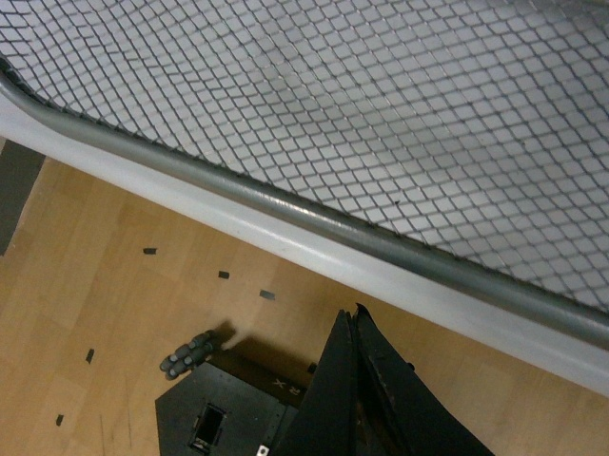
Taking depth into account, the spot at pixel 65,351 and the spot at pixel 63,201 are 43 centimeters apart.
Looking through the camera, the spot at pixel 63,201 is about 110 centimeters away.
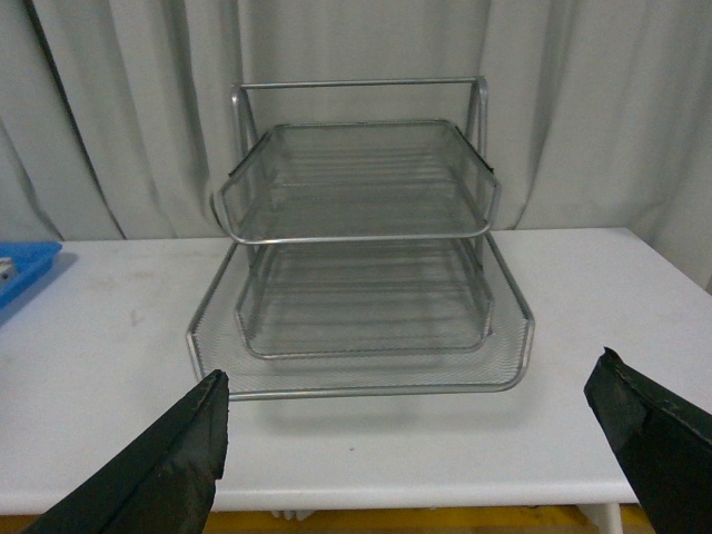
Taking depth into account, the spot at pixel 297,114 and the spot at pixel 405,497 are 50 centimeters apart.
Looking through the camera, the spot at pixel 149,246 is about 73 centimeters away.
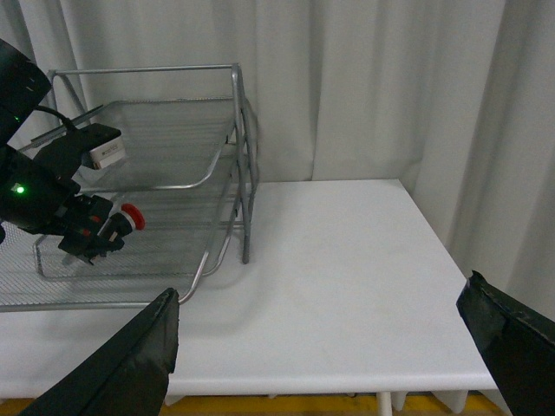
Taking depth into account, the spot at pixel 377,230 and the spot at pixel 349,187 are 15 centimeters apart.
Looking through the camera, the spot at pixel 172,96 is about 63 centimeters away.
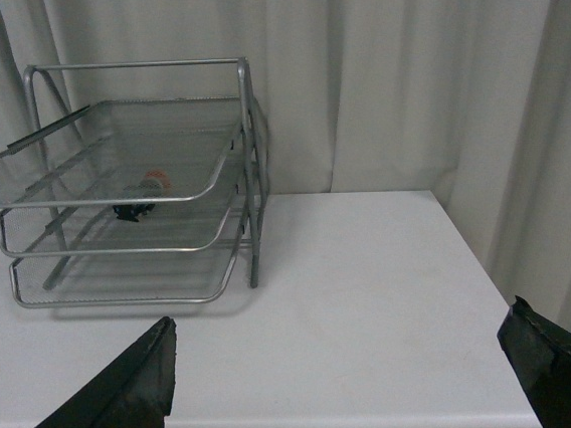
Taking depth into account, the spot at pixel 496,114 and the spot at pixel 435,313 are 33 centimeters apart.
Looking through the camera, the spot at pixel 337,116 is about 68 centimeters away.
